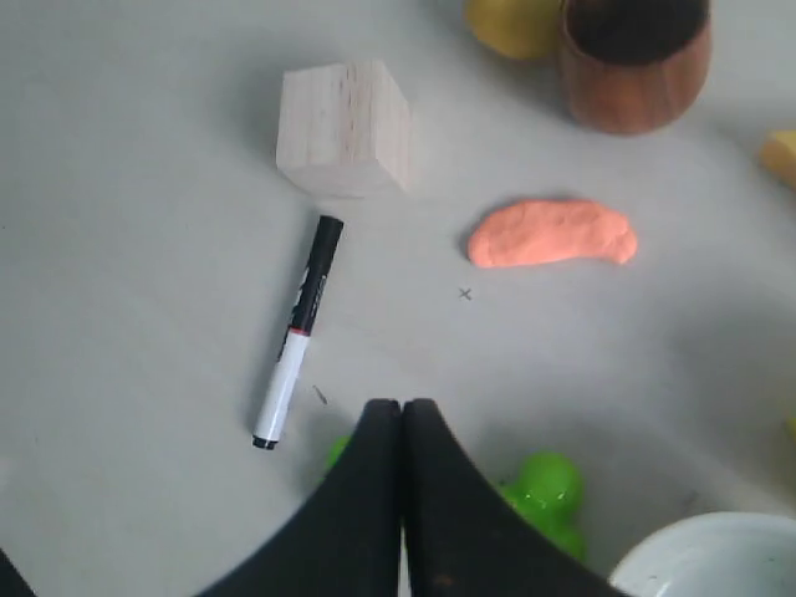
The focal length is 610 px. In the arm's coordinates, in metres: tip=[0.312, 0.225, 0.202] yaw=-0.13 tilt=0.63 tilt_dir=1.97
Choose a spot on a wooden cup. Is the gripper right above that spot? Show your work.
Wooden cup: pixel (615, 98)
Spot straight below the gripper: (534, 409)
Offset right in the picture ≈ 0.046 m
Offset up in the picture ≈ 0.148 m
Picture right, in the arm's axes = (cos(yaw), sin(yaw)) = (cos(-0.13), sin(-0.13)) = (0.992, -0.130)
Picture up, in the arm's axes = (-sin(yaw), cos(yaw)) = (0.130, 0.992)
Move = offset right × picture right + offset up × picture up = 0.046 × (0.992, -0.130) + 0.148 × (0.130, 0.992) = (0.065, 0.141) m
New position = tip + move = (0.312, 0.225) + (0.065, 0.141) = (0.377, 0.366) m
Distance to move = √(0.065² + 0.141²) = 0.155 m
Lined up (within 0.02 m)? 0.155 ≥ 0.02, so no
